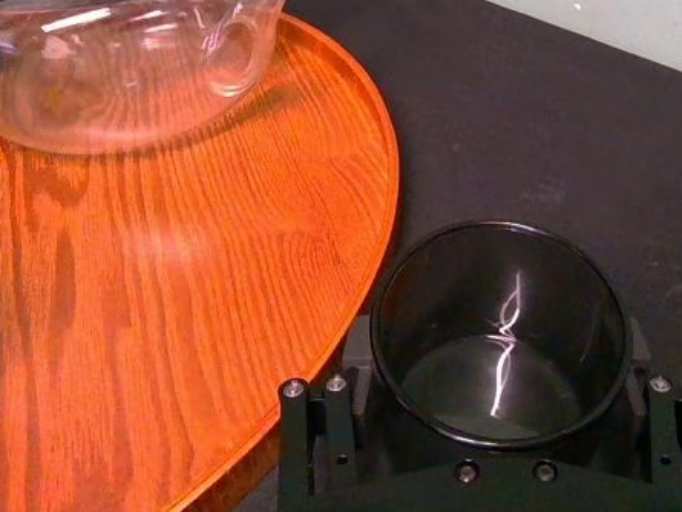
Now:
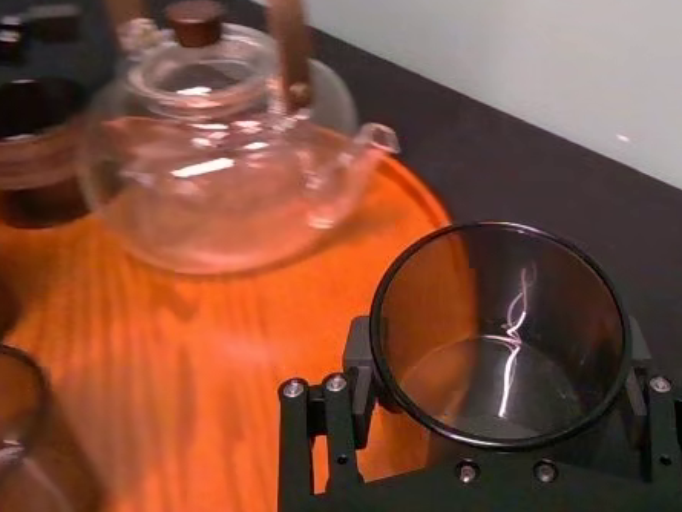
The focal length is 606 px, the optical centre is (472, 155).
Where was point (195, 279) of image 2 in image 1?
[81, 161]
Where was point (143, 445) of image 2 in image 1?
[9, 338]
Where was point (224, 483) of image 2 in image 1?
[106, 373]
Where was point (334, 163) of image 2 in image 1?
[232, 15]
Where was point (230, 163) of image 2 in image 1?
[103, 17]
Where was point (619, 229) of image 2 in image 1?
[570, 99]
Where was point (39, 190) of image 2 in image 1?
out of view
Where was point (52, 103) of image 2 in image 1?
out of view
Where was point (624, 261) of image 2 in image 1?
[575, 130]
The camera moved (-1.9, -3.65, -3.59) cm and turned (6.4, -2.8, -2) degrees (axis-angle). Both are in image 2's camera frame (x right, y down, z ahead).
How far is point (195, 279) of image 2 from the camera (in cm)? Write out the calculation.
Match in image 1: (81, 161)
Lens distortion: small
With the camera's turn undone = (81, 161) rotated by (-6.4, 2.8, 2) degrees = (118, 215)
Disparity in x = 118 - 195 = -77 px
Pixels from centre = 118 - 472 = -354 px
Depth = (focal length * move right - pixels from centre * move ahead) / disparity = (606 * (-1.9) - (-354) * (-3.59)) / (-77) = (-1151.4 - 1270.86) / (-77) = -2422.26 / (-77) = 31.5 cm
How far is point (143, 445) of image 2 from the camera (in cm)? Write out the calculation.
Match in image 1: (9, 338)
Lens distortion: small
With the camera's turn undone = (9, 338) rotated by (-6.4, 2.8, 2) degrees = (30, 390)
Disparity in x = 30 - 143 = -113 px
Pixels from centre = 30 - 472 = -442 px
Depth = (focal length * move right - pixels from centre * move ahead) / disparity = (606 * (-1.9) - (-442) * (-3.59)) / (-113) = (-1151.4 - 1586.78) / (-113) = -2738.18 / (-113) = 24.2 cm
